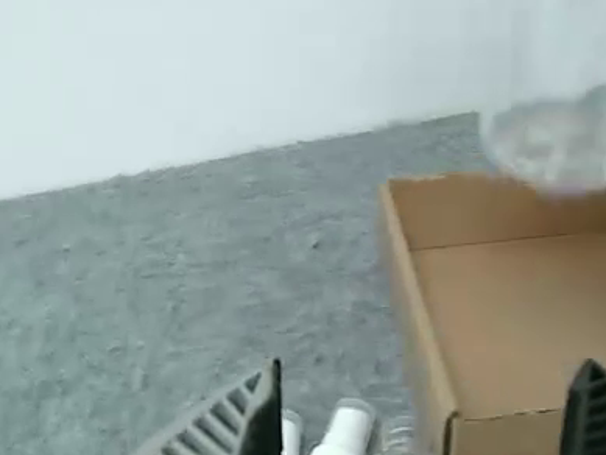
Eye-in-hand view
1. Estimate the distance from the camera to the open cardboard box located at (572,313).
around 428 mm
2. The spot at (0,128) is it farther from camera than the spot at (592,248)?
yes
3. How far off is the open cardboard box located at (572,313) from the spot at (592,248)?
around 66 mm
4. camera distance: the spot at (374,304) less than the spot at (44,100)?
yes
